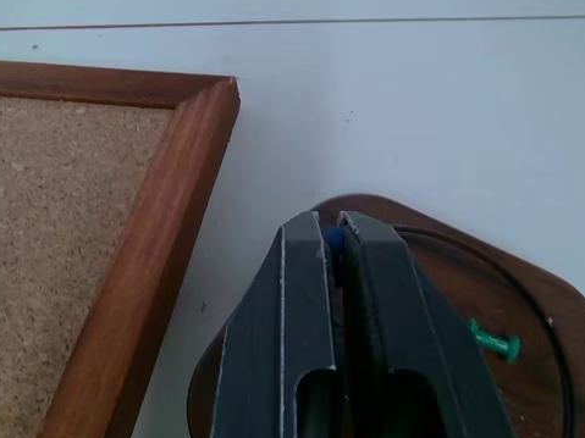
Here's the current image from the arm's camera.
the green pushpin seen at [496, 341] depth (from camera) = 12.1 cm
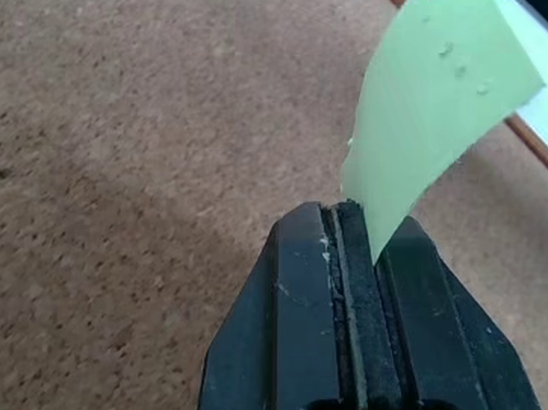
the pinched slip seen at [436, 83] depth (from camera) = 7.9 cm
